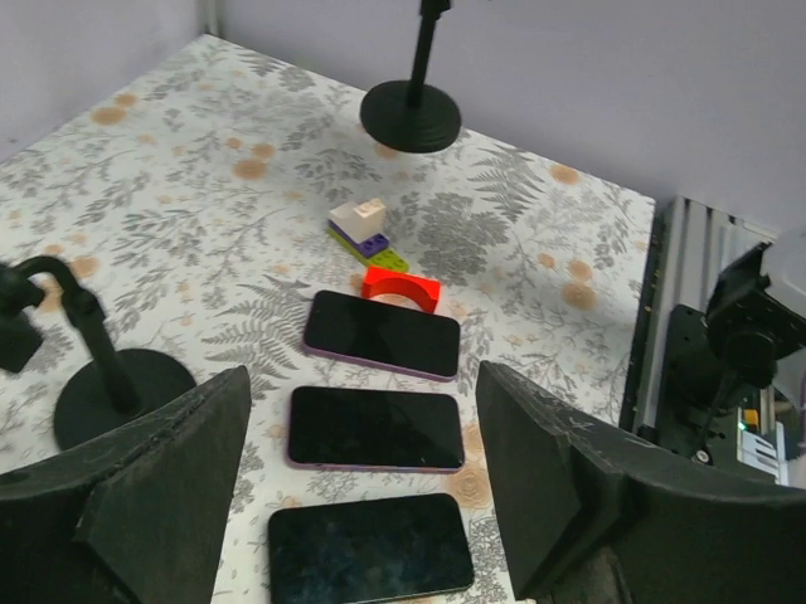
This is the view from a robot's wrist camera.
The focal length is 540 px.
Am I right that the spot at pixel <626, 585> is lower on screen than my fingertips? Yes.
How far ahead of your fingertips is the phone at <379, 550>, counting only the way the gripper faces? About 0.035 m.
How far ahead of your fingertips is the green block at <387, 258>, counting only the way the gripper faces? About 0.325 m.
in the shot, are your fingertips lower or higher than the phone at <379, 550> The fingertips are higher in the shot.
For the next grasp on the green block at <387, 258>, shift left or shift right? That's right.
